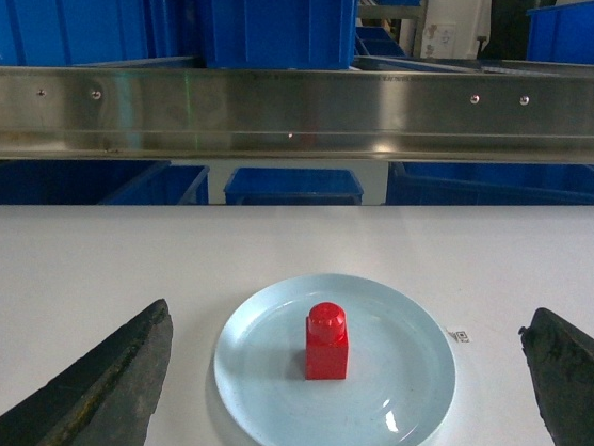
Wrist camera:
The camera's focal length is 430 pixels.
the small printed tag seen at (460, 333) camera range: 372 mm.
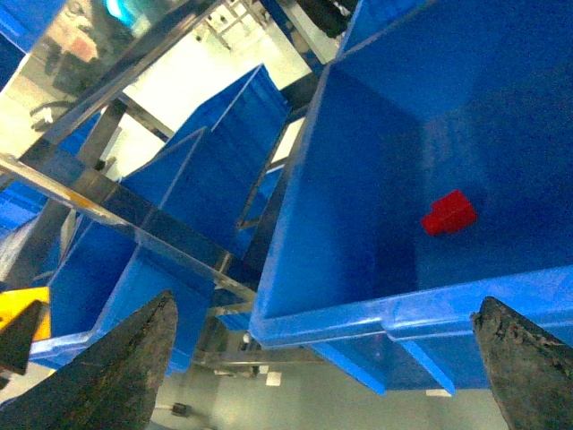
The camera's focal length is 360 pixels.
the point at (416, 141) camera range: 595 mm.
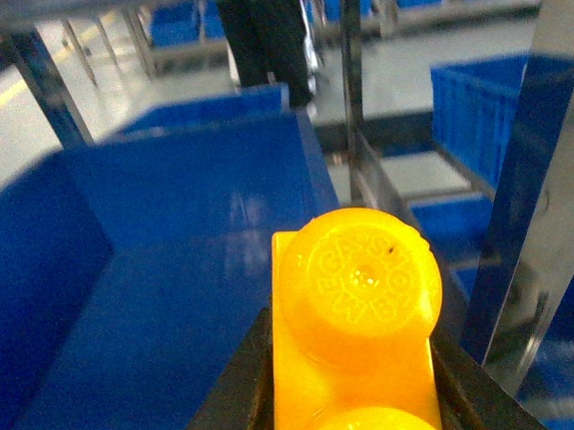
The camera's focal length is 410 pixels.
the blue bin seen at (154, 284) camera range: 545 mm.
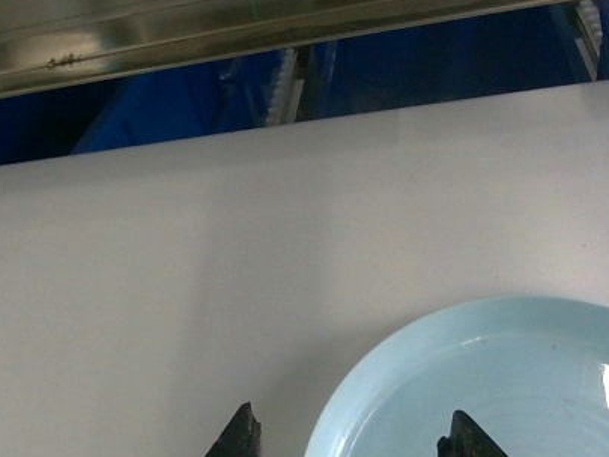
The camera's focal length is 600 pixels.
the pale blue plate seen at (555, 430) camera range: 244 mm.
